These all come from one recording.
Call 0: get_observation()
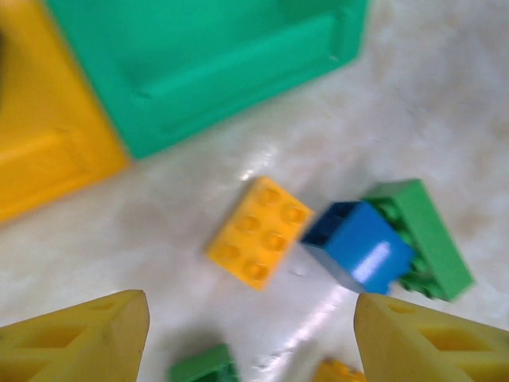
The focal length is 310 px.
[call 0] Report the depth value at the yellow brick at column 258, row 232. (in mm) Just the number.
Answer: 149
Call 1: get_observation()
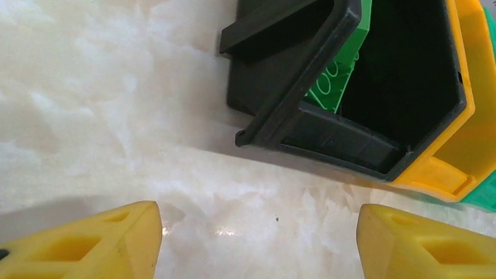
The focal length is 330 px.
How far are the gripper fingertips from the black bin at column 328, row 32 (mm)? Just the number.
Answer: 65
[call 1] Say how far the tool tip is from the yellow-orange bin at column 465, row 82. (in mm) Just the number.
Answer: 160
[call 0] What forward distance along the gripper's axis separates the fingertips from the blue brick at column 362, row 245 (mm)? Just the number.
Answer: 53
